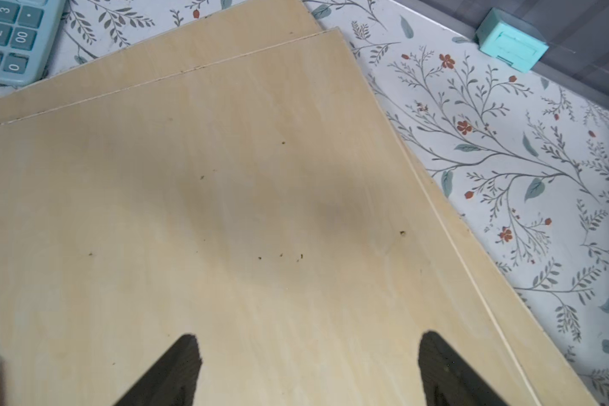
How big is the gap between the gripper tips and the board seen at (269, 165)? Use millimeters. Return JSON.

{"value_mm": 140}

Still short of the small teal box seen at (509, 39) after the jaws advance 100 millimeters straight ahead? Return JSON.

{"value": true}

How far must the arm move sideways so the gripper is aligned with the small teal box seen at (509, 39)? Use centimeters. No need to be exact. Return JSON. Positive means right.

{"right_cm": 22}

